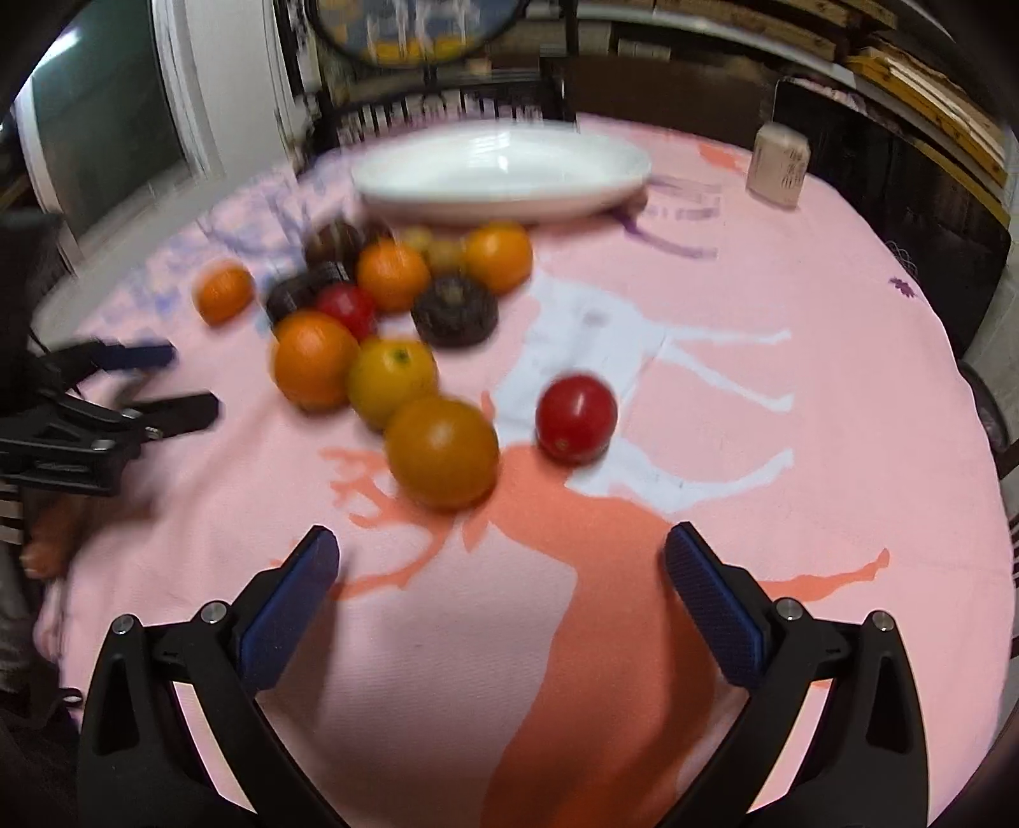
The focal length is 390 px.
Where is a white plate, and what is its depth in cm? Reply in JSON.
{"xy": [465, 174], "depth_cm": 32.4}
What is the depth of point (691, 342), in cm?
17.6
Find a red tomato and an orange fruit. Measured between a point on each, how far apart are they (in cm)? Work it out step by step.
Red tomato: at (578, 412), depth ≈ 12.6 cm
Orange fruit: at (440, 441), depth ≈ 11.5 cm
Gap in the image plane ≈ 4.4 cm
Depth gap = 12.6 - 11.5 = 1.1 cm
Total distance = √(gap in the image plane² + depth gap²) = √(4.4² + 1.1²) = 4.5 cm
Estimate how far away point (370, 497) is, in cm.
13.6
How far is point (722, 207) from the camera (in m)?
0.282
